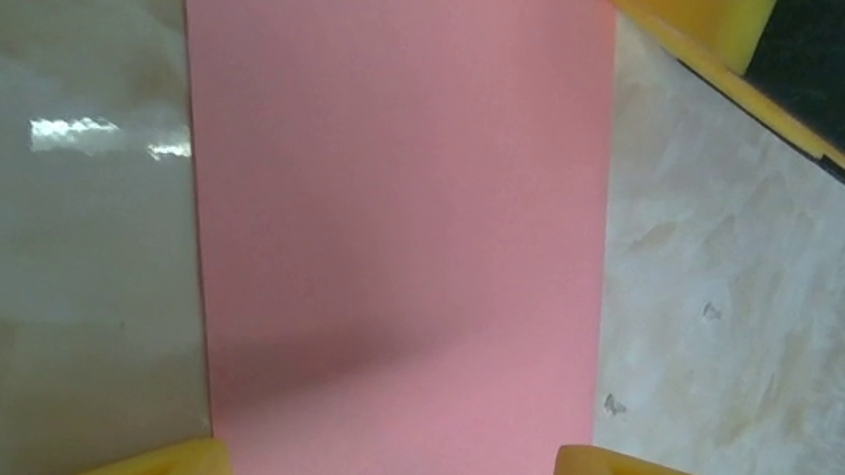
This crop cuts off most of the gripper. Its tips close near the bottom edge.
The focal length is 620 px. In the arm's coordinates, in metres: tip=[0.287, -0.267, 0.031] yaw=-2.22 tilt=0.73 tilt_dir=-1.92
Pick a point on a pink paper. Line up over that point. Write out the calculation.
Pink paper: at (403, 58)
Where the gripper would land: (325, 424)
Offset right in the picture ≈ 0.017 m
Offset up in the picture ≈ 0.062 m
Picture right, in the arm's axes = (cos(yaw), sin(yaw)) = (cos(-2.22), sin(-2.22)) = (-0.605, -0.797)
Picture up, in the arm's axes = (-sin(yaw), cos(yaw)) = (0.797, -0.605)
Move = offset right × picture right + offset up × picture up = 0.017 × (-0.605, -0.797) + 0.062 × (0.797, -0.605) = (0.039, -0.051) m
Target = tip + move = (0.287, -0.267) + (0.039, -0.051) = (0.326, -0.318) m
Length of the move = √(0.039² + (-0.051)²) = 0.064 m
Lined up to begin with (within 0.02 m)? 0.064 ≥ 0.02, so no
